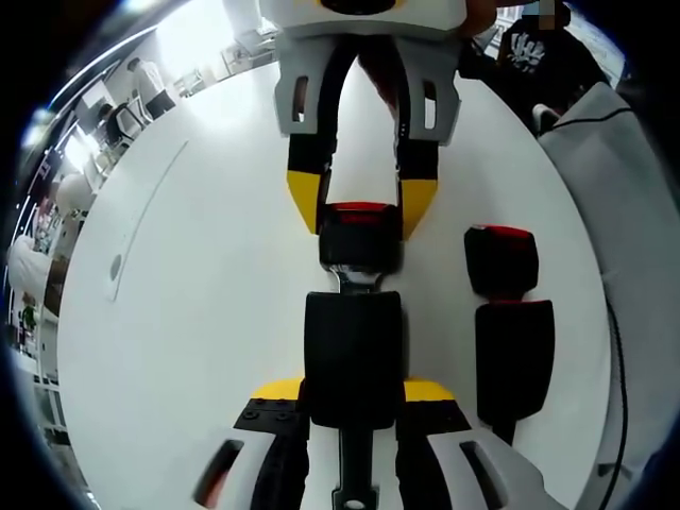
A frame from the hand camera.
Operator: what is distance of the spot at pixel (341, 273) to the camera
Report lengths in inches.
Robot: 5.2
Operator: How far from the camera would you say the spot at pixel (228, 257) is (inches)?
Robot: 6.1
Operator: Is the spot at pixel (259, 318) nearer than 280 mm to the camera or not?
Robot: yes
